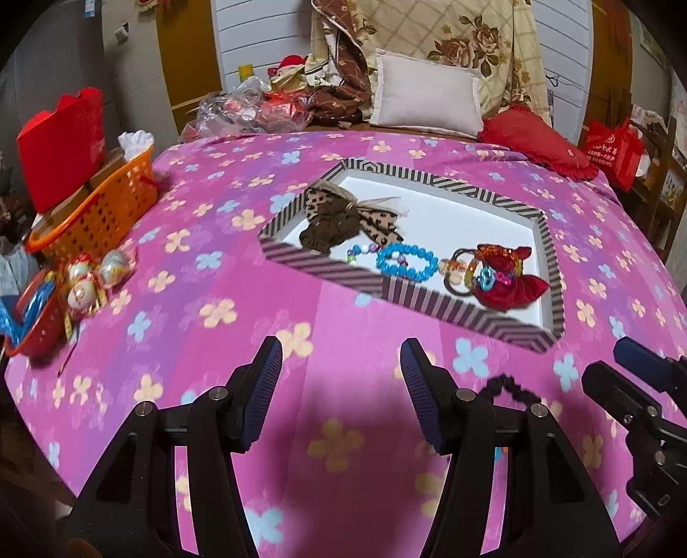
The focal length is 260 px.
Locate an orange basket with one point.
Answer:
(103,215)

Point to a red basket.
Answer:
(34,326)

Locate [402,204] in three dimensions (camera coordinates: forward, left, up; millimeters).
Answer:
(366, -92, 112)

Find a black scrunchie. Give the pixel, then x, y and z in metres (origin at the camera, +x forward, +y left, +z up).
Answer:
(511, 386), at (0.176, -0.145, -0.090)

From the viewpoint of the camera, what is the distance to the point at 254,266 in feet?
0.974

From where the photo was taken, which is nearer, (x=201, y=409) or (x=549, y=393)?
(x=201, y=409)

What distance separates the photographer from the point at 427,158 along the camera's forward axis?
1.492 ft

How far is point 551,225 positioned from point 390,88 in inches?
29.02

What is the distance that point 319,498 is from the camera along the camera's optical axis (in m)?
0.139

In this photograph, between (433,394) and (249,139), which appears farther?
(249,139)

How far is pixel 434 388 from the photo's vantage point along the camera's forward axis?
8.2 cm

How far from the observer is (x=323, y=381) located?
0.667ft

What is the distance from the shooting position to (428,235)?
0.318 m

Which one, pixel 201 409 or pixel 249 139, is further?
pixel 249 139

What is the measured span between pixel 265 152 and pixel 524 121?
81.9 centimetres

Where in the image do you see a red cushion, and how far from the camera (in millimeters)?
(537, 142), 543 millimeters

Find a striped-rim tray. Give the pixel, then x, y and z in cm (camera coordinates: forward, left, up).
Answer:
[322,266], at (26.1, 1.7, 1.4)

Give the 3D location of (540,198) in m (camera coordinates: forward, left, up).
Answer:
(0.402, -0.404, 0.166)

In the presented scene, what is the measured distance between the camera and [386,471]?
15.1 centimetres

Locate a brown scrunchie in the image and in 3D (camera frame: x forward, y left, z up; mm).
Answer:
[344,215], at (318, -5, 81)

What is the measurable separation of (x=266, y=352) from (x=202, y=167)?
23.36 inches

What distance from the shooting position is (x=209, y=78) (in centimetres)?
85.5

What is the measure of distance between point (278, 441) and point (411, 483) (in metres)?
0.104
